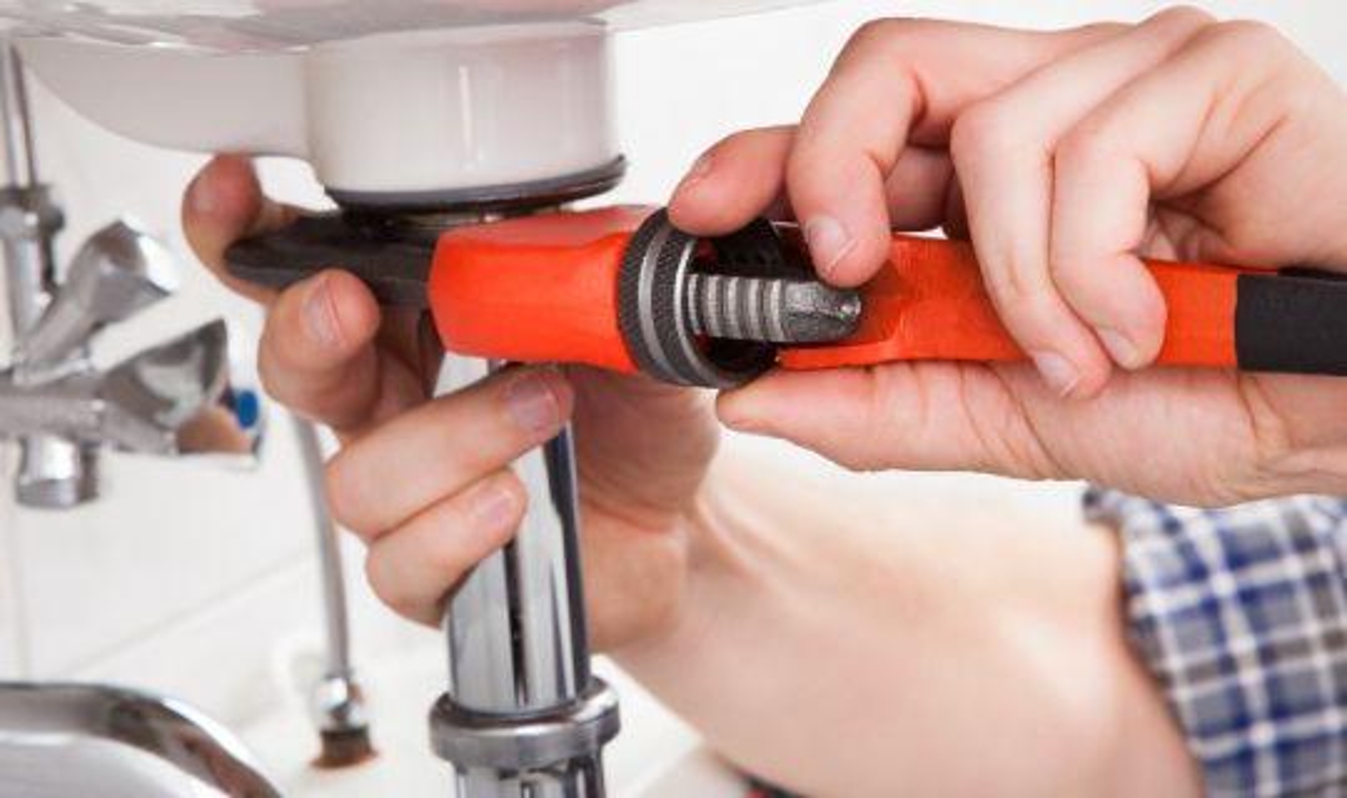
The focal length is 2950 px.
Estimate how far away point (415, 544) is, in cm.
80.4
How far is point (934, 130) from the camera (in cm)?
72.5
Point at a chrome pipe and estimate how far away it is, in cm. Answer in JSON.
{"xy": [337, 627], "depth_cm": 104.5}
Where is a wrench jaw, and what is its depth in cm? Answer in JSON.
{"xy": [574, 285], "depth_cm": 67.2}
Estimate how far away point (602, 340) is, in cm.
67.5
